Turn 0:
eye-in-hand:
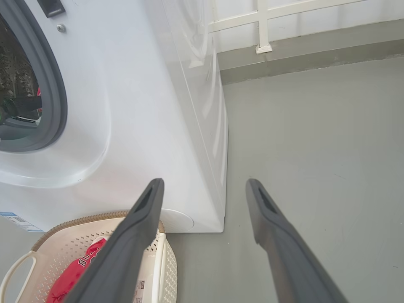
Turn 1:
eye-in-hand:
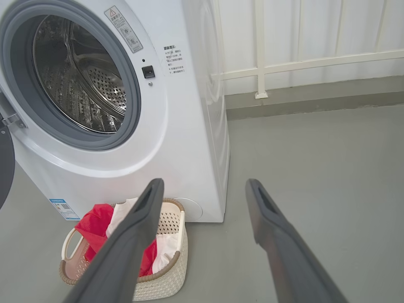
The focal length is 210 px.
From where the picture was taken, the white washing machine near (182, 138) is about 43.9 cm away.
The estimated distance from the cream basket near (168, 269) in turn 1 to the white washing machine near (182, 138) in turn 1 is 25.4 cm.
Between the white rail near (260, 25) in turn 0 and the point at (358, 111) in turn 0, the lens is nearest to the point at (358, 111) in turn 0.
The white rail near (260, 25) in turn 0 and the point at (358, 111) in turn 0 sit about 50.1 cm from each other.
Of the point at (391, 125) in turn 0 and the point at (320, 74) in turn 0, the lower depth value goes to the point at (391, 125) in turn 0.
